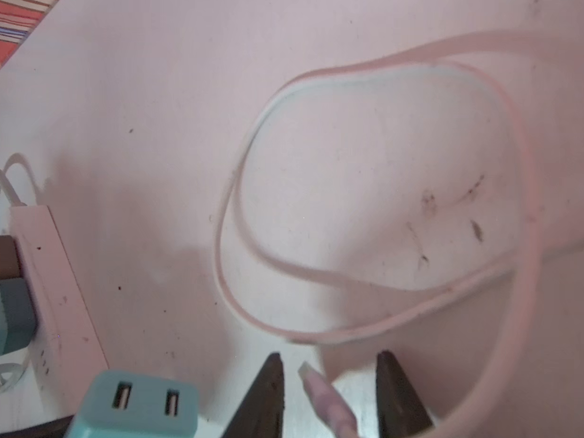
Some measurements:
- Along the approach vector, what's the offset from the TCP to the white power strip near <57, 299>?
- Around 10.7 cm forward.
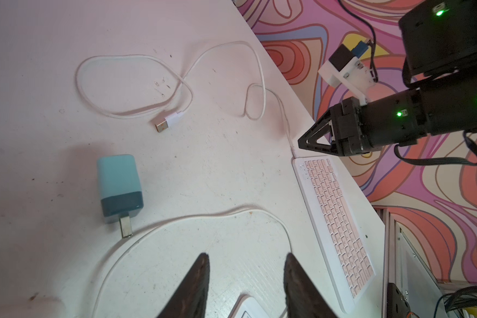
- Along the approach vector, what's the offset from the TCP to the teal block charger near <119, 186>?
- Around 5.3 cm forward.
